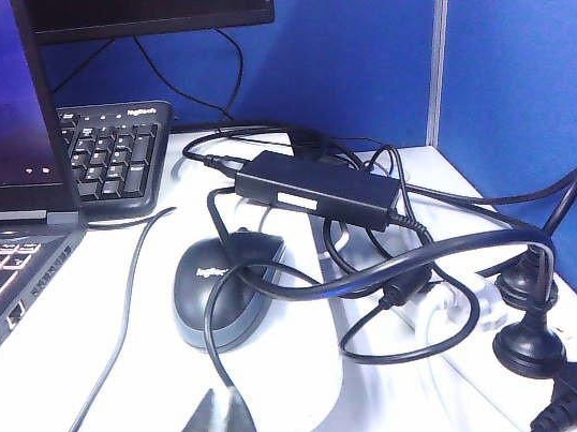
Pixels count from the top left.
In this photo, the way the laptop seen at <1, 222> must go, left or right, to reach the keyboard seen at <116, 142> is right.
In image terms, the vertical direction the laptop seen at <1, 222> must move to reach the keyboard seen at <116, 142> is up.
